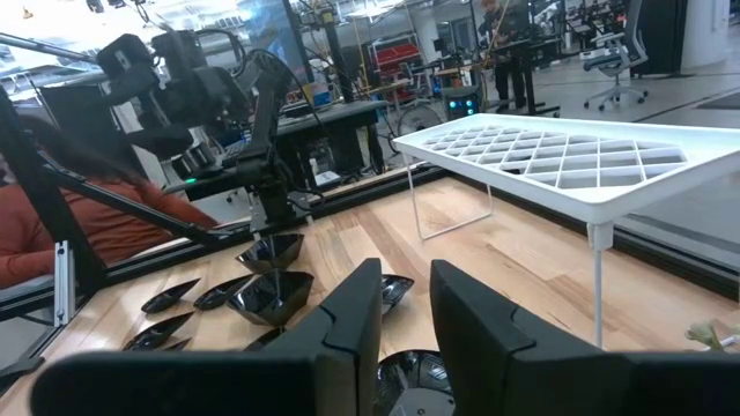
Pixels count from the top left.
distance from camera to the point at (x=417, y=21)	12.9 ft
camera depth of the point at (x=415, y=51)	13.2 ft
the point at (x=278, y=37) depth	3.8 ft
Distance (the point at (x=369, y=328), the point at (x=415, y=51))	14.2 ft
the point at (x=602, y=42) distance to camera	13.6 ft
